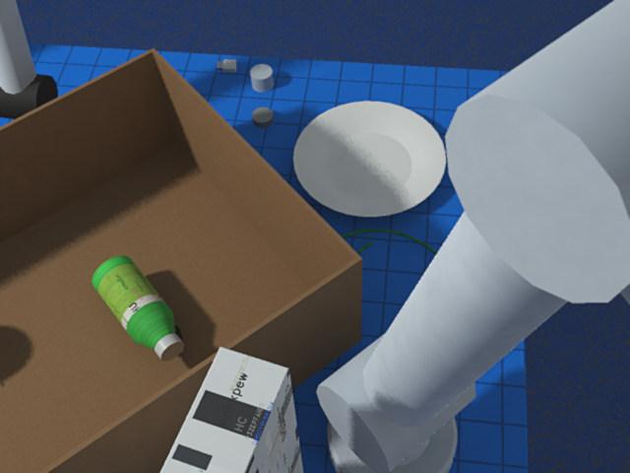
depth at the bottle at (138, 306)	0.935 m
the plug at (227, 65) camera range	1.232 m
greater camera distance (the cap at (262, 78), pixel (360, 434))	The cap at (262, 78)
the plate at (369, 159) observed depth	1.124 m
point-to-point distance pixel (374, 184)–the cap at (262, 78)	0.238 m
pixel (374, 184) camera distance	1.098 m
